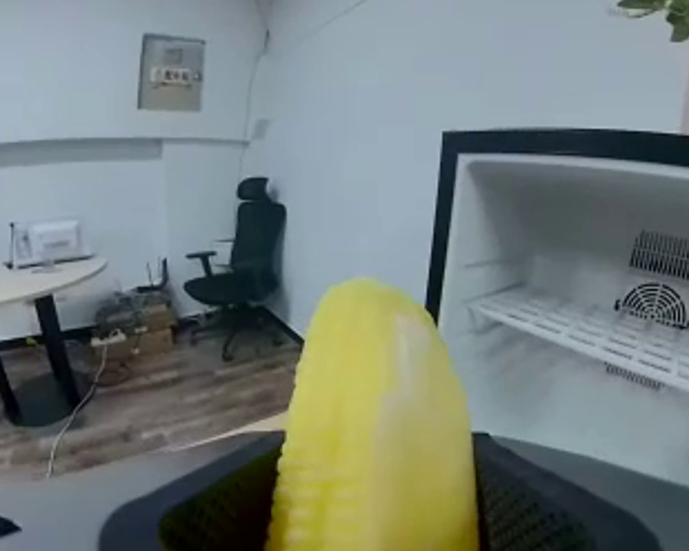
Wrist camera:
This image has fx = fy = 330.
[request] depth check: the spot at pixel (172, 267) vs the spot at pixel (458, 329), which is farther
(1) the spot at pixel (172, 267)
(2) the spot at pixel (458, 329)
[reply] 1
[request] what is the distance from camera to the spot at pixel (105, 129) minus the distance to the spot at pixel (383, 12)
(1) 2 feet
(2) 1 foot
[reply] 1
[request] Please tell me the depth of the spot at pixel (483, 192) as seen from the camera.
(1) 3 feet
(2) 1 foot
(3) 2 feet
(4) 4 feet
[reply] 2
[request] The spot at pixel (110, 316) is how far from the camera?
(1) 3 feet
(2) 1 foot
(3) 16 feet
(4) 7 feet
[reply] 4
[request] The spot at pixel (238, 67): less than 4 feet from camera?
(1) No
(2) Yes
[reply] 1
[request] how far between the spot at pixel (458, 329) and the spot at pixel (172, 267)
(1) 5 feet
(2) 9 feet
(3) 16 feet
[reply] 2
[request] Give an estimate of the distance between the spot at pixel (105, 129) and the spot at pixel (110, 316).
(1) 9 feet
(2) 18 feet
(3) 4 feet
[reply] 3
